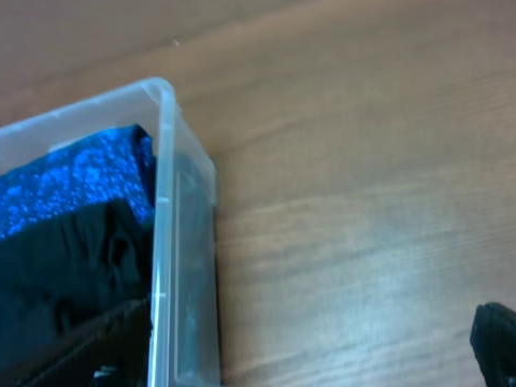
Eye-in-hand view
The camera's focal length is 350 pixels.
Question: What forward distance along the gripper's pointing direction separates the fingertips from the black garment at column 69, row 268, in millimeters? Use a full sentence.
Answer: To be level with the black garment at column 69, row 268, the gripper must still advance 169 millimeters.

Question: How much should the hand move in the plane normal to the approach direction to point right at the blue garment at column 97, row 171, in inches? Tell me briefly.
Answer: You'd move 8.3 inches left and 2.0 inches down.

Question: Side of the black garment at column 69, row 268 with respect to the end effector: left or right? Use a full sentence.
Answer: The lateral correction needed for the black garment at column 69, row 268 is to the left.

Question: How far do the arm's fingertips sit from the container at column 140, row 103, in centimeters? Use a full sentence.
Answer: The straight-line distance between the gripper tips and the container at column 140, row 103 is 36.5 centimeters.

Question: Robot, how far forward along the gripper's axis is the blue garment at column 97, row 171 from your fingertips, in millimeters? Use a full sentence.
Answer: The forward distance from the fingertips along the gripper's axis to the blue garment at column 97, row 171 is 243 millimeters.

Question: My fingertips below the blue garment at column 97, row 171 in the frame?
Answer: Yes.

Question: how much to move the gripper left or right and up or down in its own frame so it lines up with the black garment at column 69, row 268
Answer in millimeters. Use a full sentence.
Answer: It's 208 millimeters left and 111 millimeters down in the gripper's frame.

